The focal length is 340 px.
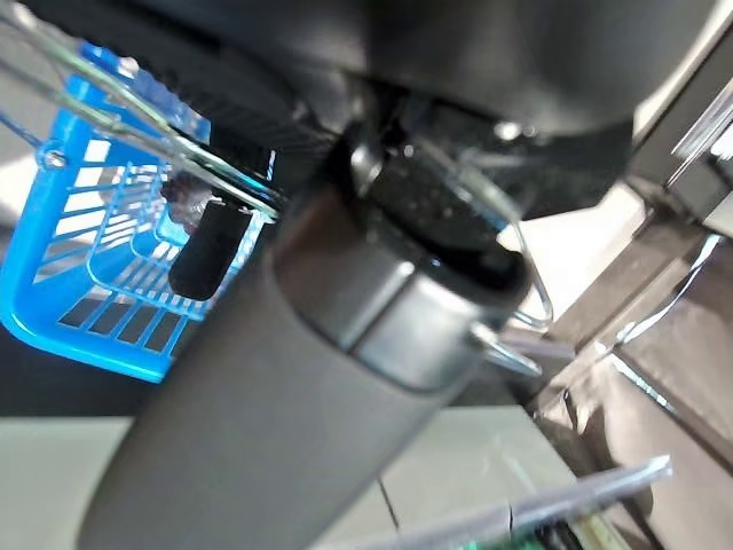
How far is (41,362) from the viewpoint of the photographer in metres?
0.540

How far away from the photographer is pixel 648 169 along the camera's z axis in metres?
0.861

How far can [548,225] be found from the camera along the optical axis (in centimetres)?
102.6

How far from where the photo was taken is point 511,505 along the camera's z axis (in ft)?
1.908

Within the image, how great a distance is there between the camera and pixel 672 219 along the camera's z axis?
3.660 ft

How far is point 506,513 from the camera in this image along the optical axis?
0.570 meters

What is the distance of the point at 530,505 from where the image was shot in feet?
1.964

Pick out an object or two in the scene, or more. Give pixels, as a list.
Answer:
- wire handle (219, 172)
